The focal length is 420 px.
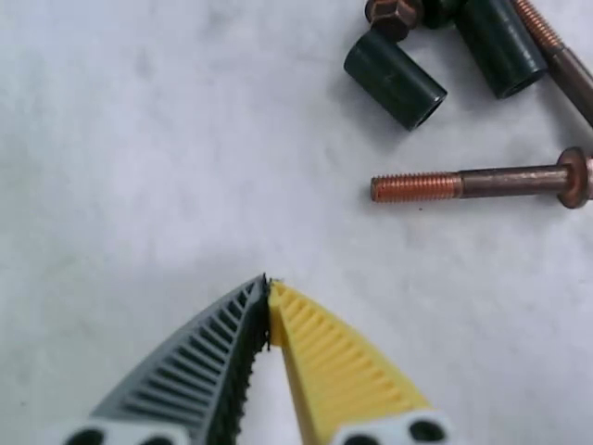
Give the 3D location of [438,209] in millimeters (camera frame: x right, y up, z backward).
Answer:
(50, 3, -142)

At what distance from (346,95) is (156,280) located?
9.2 centimetres

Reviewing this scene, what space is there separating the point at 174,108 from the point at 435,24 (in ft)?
0.316

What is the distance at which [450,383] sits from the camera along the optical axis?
13.5cm

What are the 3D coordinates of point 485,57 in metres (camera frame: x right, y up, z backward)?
(0.065, 0.053, -0.140)

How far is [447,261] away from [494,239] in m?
0.018

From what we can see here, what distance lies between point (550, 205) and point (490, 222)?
21 millimetres

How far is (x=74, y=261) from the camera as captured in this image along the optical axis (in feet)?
0.468

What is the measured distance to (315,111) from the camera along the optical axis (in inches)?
5.82

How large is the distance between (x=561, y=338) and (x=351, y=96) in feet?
0.349

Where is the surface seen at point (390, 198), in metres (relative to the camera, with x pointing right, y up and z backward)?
(0.033, 0.006, -0.138)

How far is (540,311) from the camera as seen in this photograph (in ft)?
0.452

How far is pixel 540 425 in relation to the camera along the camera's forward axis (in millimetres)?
133

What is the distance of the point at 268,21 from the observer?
153 millimetres

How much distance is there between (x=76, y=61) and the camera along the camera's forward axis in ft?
0.502

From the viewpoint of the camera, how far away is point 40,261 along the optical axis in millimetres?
143

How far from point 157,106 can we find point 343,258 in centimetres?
8.5

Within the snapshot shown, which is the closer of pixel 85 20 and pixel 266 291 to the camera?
pixel 266 291

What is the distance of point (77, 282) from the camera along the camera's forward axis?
14.2 cm
